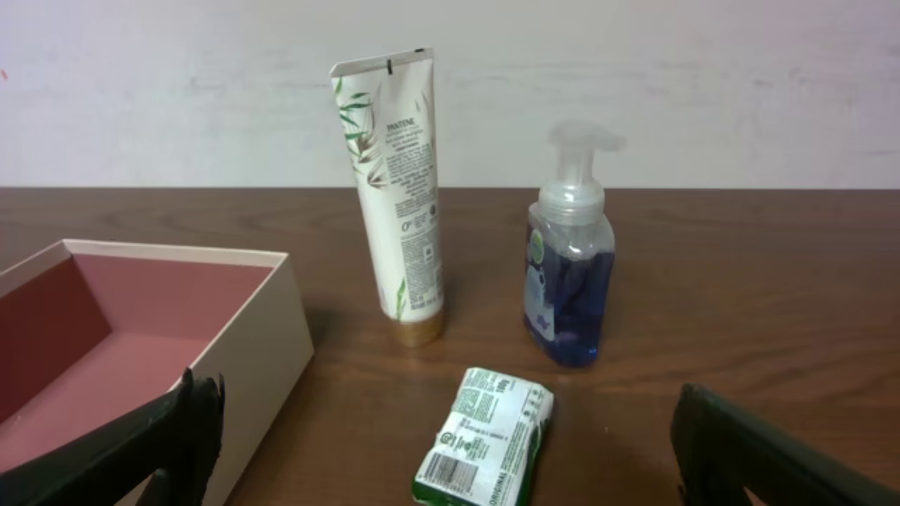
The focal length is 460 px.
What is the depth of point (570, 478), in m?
0.26
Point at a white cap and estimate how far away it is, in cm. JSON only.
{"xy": [570, 197], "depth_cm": 28.7}
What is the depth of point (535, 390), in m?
0.28
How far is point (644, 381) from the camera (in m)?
0.32
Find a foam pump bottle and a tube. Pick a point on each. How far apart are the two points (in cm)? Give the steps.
Foam pump bottle: pixel (570, 255), depth: about 28.6 cm
Tube: pixel (383, 85), depth: about 26.9 cm
Gap in the image plane: about 15.3 cm
Depth gap = 28.6 - 26.9 = 1.7 cm
Straight-line distance = sqrt(gap in the image plane^2 + depth gap^2) = sqrt(15.3^2 + 1.7^2) = 15.4 cm
